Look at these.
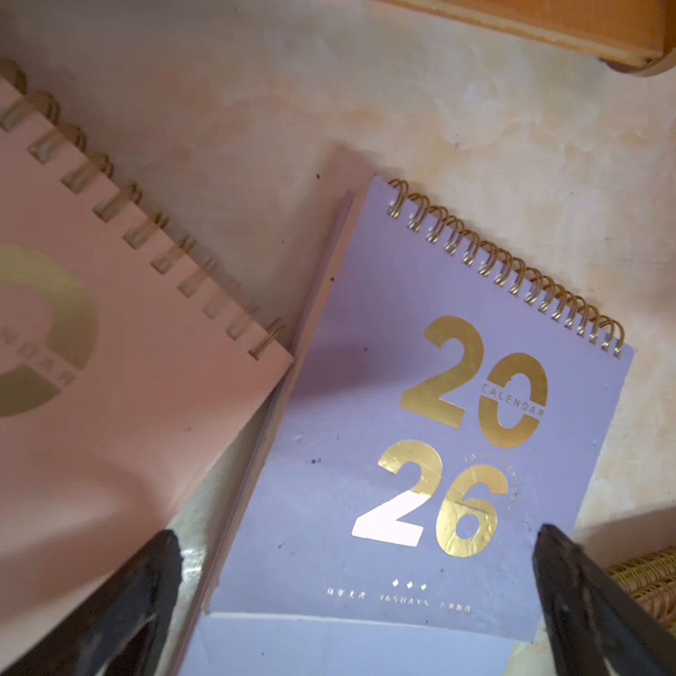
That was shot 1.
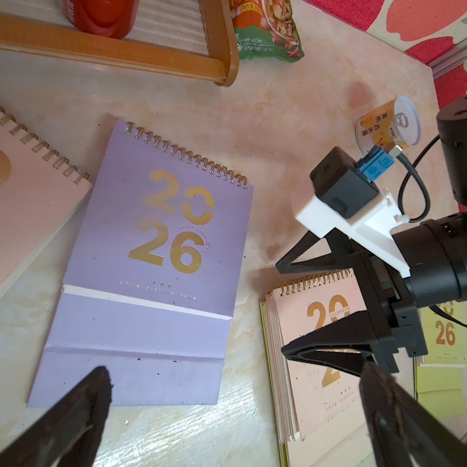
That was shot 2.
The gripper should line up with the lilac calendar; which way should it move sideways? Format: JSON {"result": "left"}
